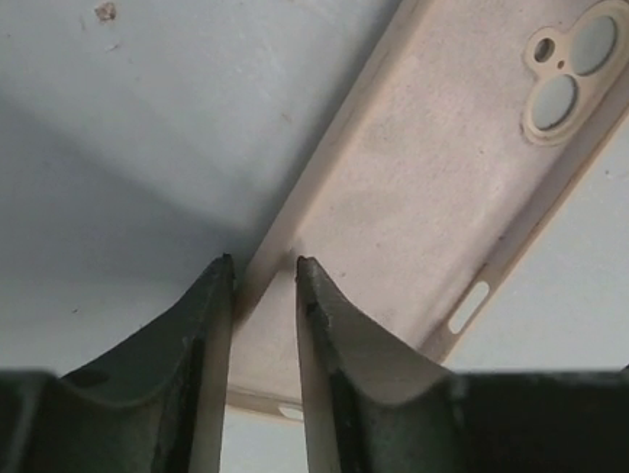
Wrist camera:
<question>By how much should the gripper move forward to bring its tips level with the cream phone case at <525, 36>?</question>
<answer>In the gripper's forward direction, the gap from the tips to the cream phone case at <525, 36> measures 4.4cm.</answer>
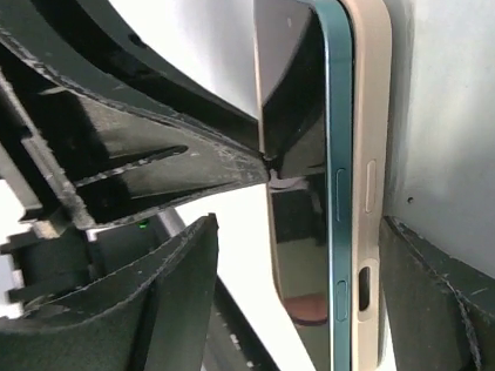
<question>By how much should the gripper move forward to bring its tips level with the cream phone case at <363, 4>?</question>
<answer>In the gripper's forward direction, the gap from the tips to the cream phone case at <363, 4> measures 3.0cm.</answer>
